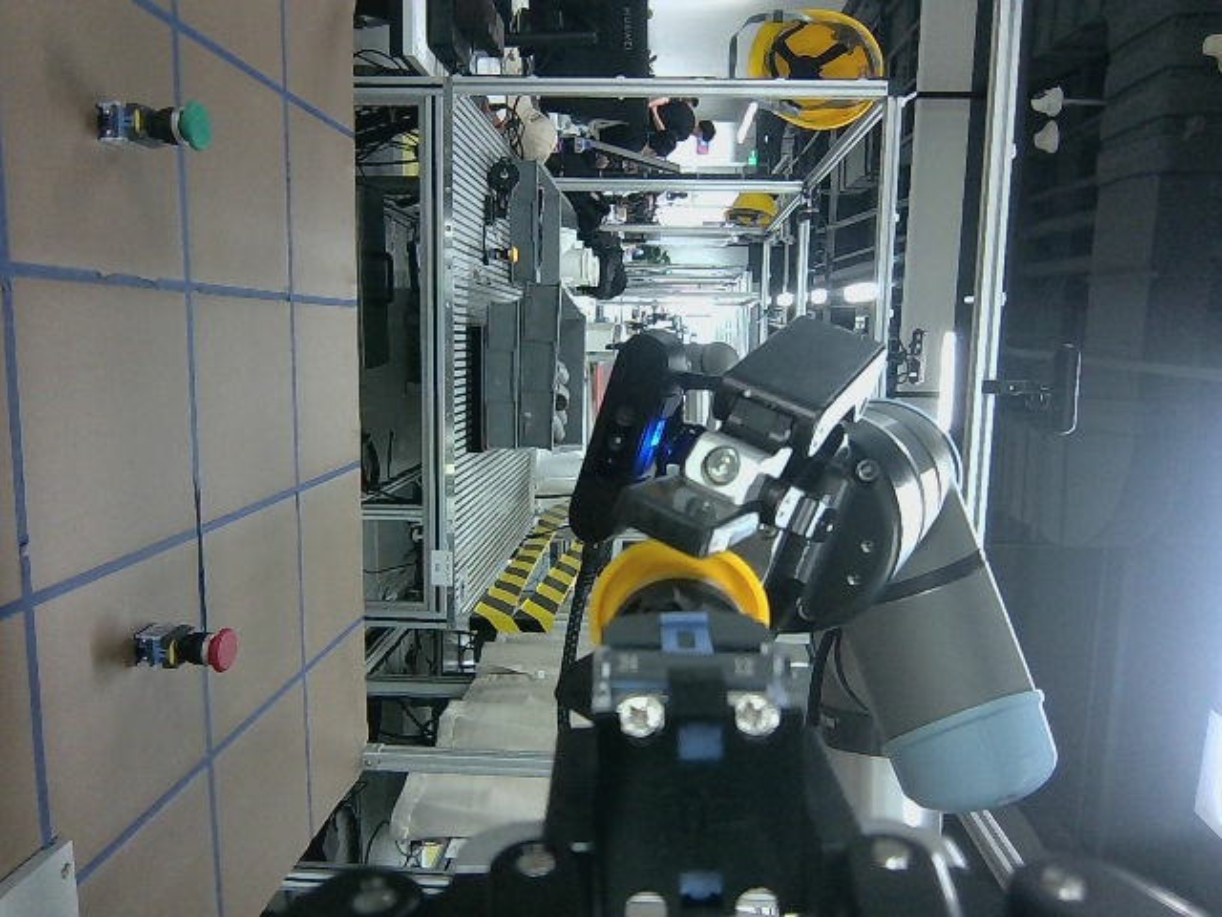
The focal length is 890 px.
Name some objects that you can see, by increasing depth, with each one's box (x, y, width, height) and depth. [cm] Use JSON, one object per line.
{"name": "green push button", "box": [178, 101, 34, 50], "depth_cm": 71.7}
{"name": "red push button", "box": [206, 629, 33, 43], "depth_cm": 78.7}

